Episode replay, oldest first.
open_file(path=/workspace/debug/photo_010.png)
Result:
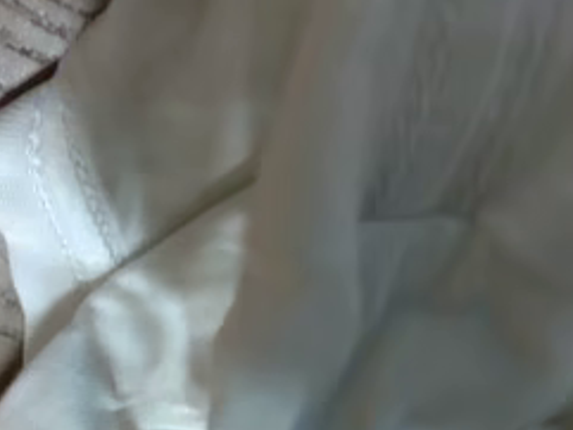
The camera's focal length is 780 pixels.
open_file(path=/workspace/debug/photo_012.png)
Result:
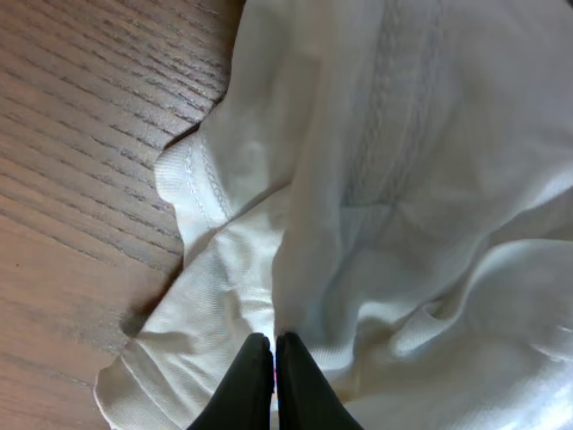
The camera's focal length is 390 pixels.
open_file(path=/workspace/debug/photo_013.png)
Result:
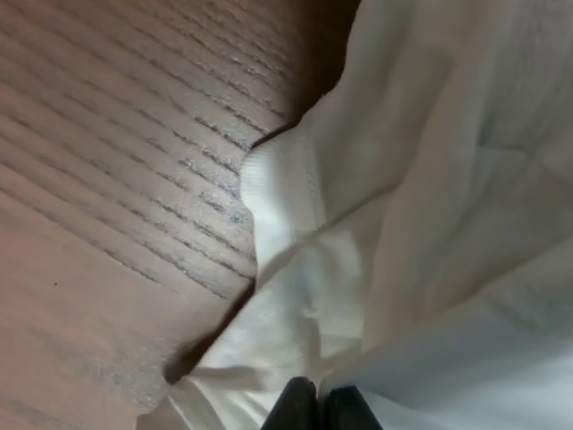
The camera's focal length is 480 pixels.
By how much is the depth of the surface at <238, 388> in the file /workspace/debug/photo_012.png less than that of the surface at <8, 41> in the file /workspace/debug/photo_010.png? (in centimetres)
3.6

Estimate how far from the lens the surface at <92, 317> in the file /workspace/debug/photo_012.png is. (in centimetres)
14.6

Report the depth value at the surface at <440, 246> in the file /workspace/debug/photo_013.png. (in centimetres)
12.4

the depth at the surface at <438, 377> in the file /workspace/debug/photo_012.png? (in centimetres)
11.2

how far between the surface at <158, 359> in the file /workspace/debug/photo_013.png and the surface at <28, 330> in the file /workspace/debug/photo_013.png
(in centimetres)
4.2

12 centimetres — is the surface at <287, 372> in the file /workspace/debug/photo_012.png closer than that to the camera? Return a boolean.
true

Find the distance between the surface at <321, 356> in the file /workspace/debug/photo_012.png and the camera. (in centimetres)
10.3

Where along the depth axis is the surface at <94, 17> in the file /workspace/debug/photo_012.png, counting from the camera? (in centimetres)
9.2

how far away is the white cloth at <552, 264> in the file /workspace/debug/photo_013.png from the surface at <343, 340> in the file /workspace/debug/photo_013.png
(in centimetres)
6.2

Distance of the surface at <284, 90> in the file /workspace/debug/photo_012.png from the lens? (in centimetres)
9.2

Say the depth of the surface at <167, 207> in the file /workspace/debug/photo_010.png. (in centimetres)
10.3

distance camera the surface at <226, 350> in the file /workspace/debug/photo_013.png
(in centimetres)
13.6

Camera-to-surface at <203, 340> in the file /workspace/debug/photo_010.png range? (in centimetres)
11.1

